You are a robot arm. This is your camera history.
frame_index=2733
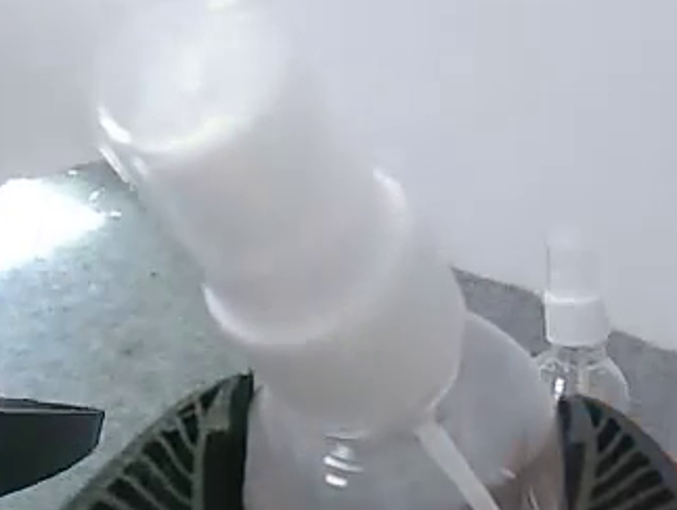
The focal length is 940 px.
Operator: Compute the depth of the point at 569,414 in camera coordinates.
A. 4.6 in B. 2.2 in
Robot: A
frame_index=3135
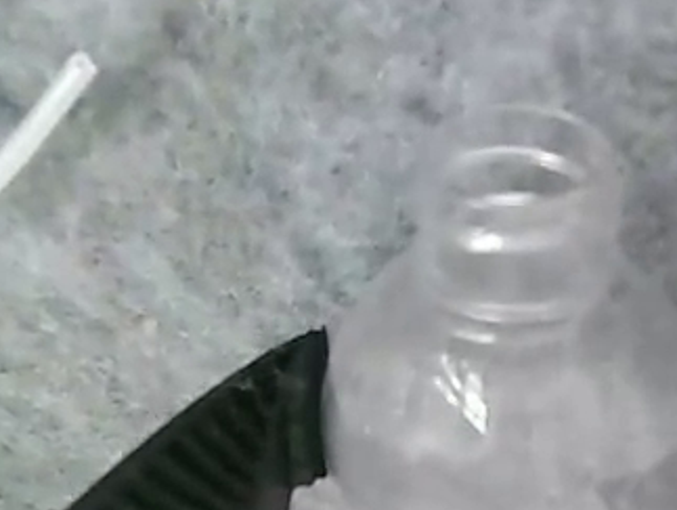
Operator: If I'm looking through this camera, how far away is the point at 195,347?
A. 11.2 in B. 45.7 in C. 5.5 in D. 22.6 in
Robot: C
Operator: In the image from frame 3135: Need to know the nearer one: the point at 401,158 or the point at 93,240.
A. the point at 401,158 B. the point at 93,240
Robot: A
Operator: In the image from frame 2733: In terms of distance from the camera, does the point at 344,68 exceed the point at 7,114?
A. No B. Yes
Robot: A
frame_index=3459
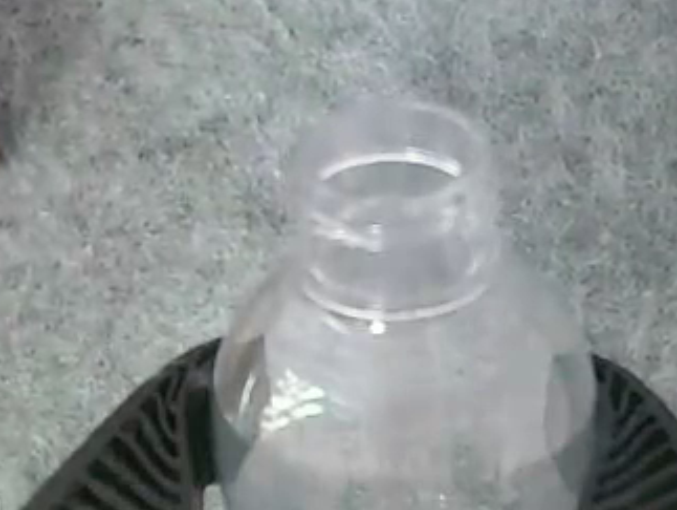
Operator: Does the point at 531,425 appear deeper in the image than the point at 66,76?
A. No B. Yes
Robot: A
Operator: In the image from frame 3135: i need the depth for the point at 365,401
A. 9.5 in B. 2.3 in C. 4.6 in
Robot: C
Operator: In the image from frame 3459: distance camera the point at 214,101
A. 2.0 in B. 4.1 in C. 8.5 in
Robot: C
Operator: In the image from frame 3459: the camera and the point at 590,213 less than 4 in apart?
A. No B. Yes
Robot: A
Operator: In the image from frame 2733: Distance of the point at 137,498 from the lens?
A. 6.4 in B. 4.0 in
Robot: B
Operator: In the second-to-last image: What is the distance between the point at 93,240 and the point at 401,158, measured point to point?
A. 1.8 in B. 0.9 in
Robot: A
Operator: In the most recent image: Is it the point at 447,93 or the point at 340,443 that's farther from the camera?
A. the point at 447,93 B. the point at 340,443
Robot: A
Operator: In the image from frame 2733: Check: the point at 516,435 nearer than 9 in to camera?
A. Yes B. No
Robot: A
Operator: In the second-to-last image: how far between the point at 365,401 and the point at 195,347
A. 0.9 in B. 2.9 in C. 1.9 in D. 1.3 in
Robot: D
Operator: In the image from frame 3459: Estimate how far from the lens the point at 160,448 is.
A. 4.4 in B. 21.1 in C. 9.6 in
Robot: A
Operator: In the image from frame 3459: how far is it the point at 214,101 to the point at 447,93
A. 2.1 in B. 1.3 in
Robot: A
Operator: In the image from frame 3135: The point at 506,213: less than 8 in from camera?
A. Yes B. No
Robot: A
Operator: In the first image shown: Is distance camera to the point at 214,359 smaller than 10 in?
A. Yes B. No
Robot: B
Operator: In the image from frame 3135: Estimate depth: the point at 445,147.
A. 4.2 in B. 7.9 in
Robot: A
